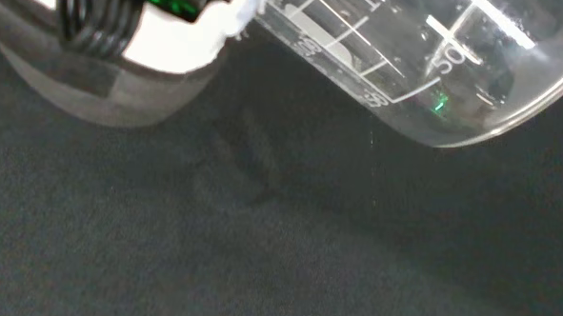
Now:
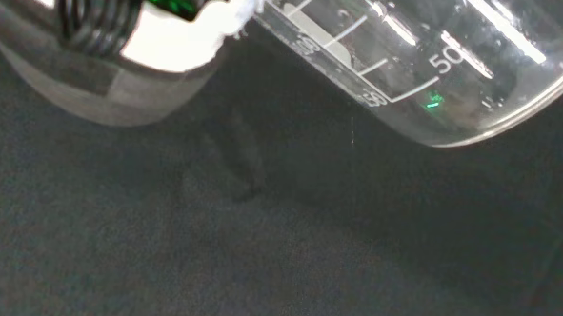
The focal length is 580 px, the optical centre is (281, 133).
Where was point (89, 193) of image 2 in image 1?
[97, 196]
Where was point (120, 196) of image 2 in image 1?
[130, 199]
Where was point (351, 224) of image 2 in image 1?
[371, 228]
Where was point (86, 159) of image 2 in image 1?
[94, 161]
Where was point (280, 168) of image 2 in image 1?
[295, 170]
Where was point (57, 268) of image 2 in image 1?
[66, 273]
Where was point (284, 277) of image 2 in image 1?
[301, 284]
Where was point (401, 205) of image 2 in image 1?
[426, 209]
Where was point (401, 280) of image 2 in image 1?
[427, 289]
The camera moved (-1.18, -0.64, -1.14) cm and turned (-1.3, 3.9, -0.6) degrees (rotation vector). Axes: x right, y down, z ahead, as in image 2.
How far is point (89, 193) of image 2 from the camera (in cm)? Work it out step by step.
Match in image 1: (97, 196)
Lens distortion: small
With the camera's turn undone = (97, 196) rotated by (1.3, -3.9, 0.6) degrees = (52, 182)
Parallax in x = 52 − 89 = -37 px
Pixels from centre = 52 − 281 = -229 px
Depth = (focal length × move right − pixels from centre × move ahead) ÷ parallax = (580 × (-1.18) − (-229) × (-1.14)) ÷ (-37) = (-684.4 − 261.06) ÷ (-37) = -945.46 ÷ (-37) = 25.6 cm
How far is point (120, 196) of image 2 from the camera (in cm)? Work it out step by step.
Match in image 1: (130, 199)
Lens distortion: small
With the camera's turn undone = (130, 199) rotated by (1.3, -3.9, 0.6) degrees = (87, 185)
Parallax in x = 87 − 120 = -33 px
Pixels from centre = 87 − 281 = -194 px
Depth = (focal length × move right − pixels from centre × move ahead) ÷ parallax = (580 × (-1.18) − (-194) × (-1.14)) ÷ (-33) = (-684.4 − 221.16) ÷ (-33) = -905.56 ÷ (-33) = 27.4 cm
